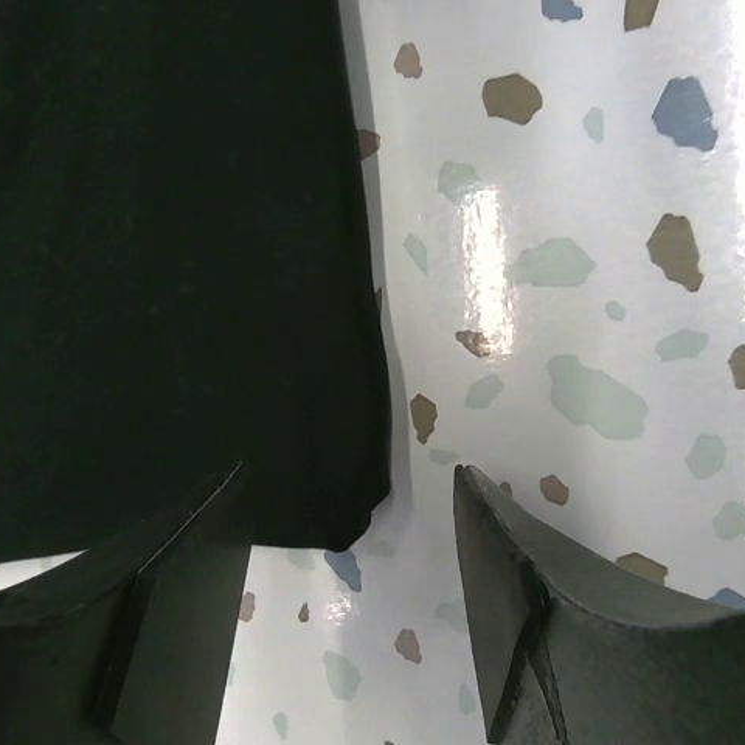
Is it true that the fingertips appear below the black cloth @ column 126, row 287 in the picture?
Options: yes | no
yes
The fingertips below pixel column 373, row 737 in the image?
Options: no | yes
no
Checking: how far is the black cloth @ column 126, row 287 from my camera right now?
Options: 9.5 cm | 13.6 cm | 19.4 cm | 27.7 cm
19.4 cm
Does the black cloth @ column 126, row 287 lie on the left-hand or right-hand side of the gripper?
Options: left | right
left
